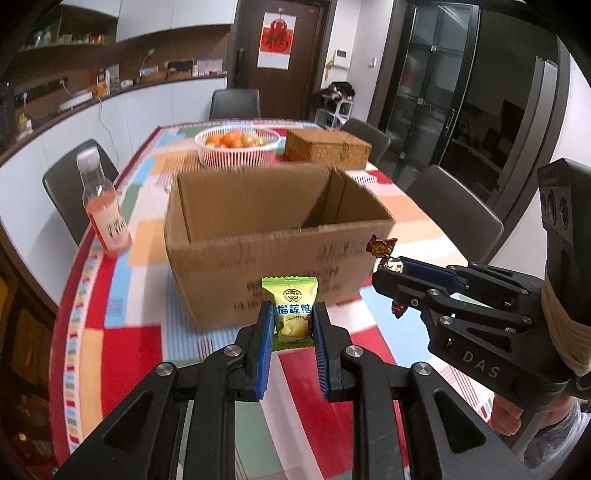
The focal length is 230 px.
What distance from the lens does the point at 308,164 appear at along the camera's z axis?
311 millimetres

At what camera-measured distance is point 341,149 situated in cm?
61.6

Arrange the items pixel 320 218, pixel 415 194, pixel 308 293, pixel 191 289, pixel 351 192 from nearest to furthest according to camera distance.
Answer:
pixel 308 293, pixel 191 289, pixel 351 192, pixel 320 218, pixel 415 194

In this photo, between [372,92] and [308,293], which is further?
[372,92]

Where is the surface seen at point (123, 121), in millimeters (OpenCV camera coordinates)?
(-1362, -1039, 1213)

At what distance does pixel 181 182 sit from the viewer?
25.6 centimetres

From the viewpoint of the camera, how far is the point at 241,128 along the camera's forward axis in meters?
0.689

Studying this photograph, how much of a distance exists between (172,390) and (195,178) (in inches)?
10.23

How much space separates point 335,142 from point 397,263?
55.3 centimetres

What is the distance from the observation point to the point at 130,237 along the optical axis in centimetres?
34.5

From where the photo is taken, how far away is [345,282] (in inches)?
10.92

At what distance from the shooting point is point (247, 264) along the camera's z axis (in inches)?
7.69

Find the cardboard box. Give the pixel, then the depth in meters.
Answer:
(277,255), 0.200 meters

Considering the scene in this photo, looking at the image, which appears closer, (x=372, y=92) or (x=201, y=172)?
(x=201, y=172)

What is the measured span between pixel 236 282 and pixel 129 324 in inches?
7.63

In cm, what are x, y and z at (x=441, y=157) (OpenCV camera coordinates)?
(102.5, -65.0, 122.8)

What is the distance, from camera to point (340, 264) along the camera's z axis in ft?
0.798

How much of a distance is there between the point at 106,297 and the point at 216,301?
0.218 m
